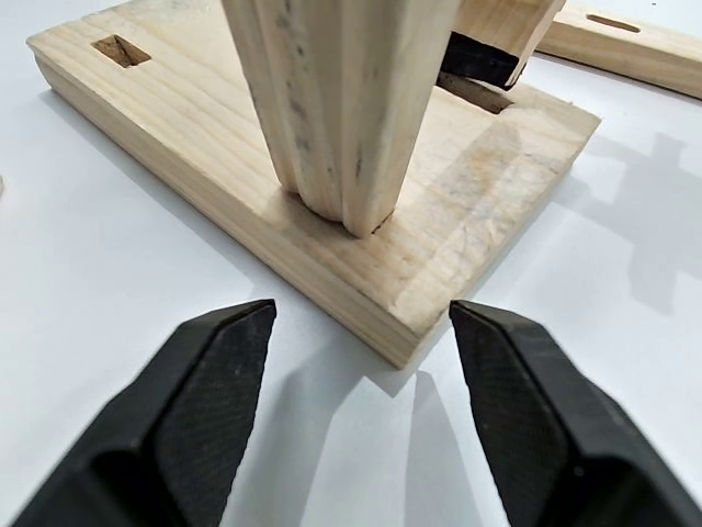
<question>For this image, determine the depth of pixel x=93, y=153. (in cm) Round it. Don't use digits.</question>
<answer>Sixteen centimetres.</answer>
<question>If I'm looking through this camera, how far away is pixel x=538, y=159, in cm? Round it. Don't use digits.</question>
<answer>Twelve centimetres.</answer>
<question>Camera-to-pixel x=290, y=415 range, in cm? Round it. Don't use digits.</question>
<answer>Ten centimetres.</answer>
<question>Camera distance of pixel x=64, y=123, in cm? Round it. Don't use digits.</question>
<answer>Seventeen centimetres.</answer>
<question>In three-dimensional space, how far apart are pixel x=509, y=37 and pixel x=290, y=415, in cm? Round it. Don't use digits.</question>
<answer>Sixteen centimetres.</answer>
